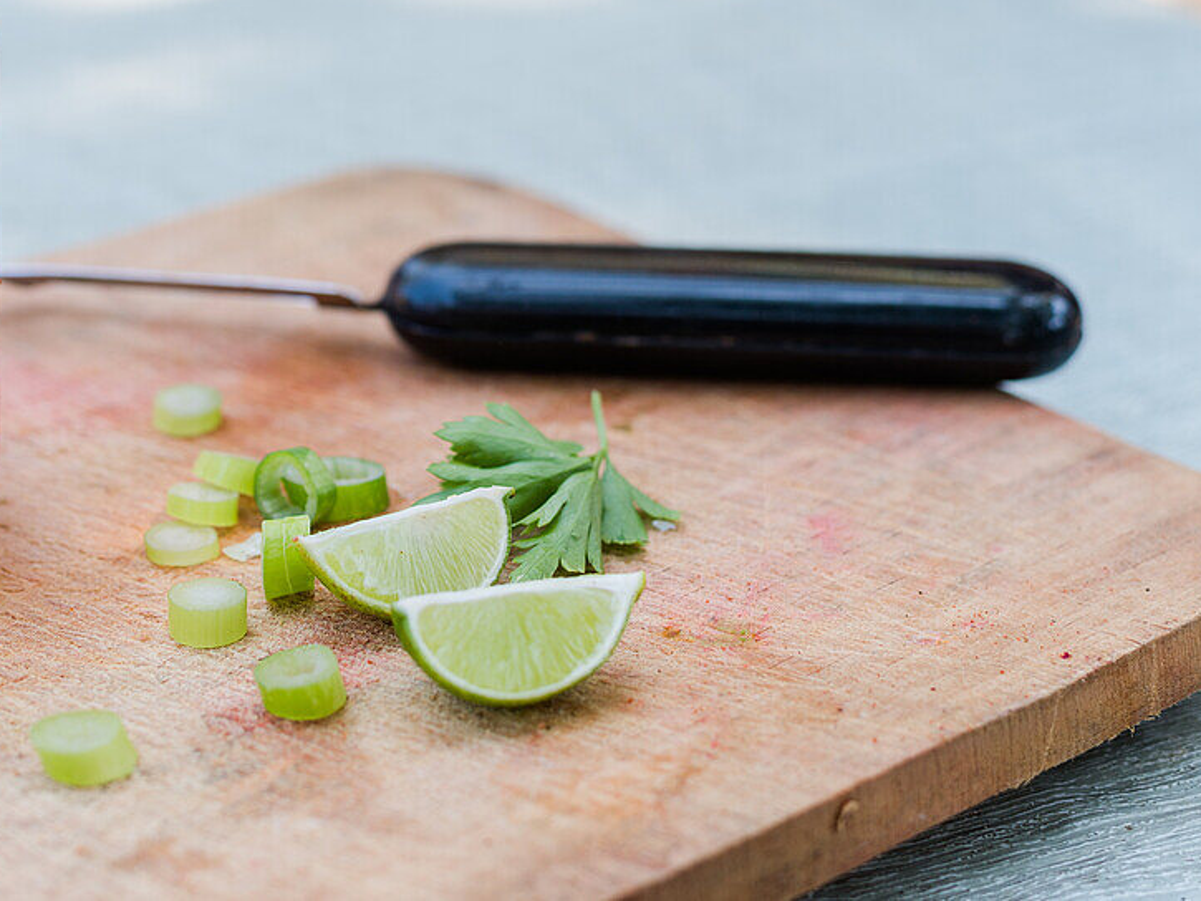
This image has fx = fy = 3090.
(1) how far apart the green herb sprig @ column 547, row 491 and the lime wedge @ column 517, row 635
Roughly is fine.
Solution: About 6 centimetres.
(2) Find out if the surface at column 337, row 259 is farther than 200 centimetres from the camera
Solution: No.
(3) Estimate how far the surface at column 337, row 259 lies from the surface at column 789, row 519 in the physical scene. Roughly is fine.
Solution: About 15 centimetres.
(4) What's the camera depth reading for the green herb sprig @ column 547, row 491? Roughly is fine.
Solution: About 56 centimetres.
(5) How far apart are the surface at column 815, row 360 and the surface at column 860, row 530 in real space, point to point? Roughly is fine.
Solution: About 5 centimetres.
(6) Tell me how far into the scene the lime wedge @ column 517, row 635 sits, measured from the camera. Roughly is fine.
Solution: About 51 centimetres.
